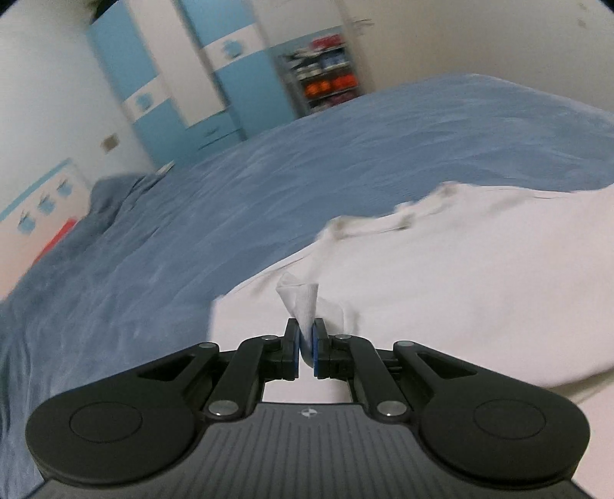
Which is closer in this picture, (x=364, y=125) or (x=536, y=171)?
(x=536, y=171)

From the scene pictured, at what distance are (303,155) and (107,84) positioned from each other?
1918 millimetres

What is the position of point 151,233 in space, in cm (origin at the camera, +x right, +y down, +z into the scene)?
(-43.8, -8.0, 74.0)

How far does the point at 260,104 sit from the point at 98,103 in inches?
45.82

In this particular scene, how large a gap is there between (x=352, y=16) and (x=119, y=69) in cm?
177.0

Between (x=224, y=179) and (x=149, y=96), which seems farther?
(x=149, y=96)

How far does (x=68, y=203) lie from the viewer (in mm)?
1122

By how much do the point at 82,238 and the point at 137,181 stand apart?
0.352m

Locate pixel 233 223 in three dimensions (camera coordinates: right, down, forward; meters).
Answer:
(-0.145, -0.076, 0.565)

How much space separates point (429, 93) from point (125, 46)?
1.991 meters

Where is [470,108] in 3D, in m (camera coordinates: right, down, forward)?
(0.385, -0.362, 0.542)

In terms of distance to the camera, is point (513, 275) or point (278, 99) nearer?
point (513, 275)

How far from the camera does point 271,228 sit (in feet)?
1.598

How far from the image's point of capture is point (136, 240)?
747 mm

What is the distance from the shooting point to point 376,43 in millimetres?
1756

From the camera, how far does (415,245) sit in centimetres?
31.4

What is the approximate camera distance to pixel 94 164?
1.342m

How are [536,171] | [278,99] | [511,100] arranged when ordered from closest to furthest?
[536,171]
[511,100]
[278,99]

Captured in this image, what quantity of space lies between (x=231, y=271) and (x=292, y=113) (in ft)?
5.625

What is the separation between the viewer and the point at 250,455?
47 millimetres

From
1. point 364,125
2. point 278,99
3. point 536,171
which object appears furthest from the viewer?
point 278,99

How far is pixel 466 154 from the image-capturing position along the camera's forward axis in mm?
415

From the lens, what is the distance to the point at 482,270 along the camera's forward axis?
0.248 meters
